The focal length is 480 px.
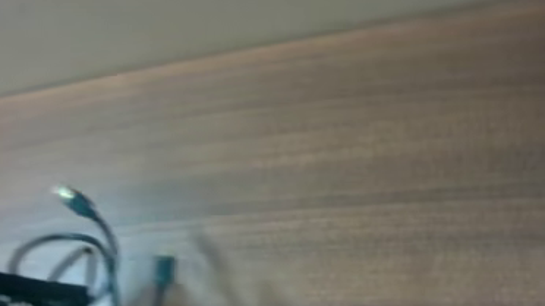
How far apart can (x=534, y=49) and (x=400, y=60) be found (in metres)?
0.130

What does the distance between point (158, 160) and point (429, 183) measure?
0.297 m

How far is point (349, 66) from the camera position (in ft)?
1.809

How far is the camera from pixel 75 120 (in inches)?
24.49

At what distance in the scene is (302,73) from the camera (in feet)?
1.849

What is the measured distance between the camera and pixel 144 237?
49.6 centimetres

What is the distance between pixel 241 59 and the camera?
1.981ft

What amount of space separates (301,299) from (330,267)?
40 millimetres

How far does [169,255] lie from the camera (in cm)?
47.8

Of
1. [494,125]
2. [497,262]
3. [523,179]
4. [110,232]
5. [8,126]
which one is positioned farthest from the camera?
[8,126]

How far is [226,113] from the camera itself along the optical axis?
22.11 inches

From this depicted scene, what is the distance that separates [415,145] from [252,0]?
24.5 centimetres

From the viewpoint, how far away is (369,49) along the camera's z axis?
0.558 m

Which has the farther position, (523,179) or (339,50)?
(339,50)

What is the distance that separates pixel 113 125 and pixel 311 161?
26.7 cm

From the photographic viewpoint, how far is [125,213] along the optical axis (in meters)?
0.521

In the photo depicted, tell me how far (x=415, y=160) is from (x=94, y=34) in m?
0.413

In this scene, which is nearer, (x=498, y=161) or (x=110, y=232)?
(x=498, y=161)

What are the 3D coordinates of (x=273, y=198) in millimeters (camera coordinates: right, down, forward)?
(0, 47, 485)

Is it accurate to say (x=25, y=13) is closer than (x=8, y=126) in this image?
Yes

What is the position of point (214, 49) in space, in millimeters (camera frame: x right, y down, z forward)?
(-74, -131, 615)

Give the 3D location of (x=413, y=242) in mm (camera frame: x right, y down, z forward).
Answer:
(126, 80, 424)

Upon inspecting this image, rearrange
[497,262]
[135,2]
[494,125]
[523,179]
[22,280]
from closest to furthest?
[22,280] → [497,262] → [523,179] → [494,125] → [135,2]
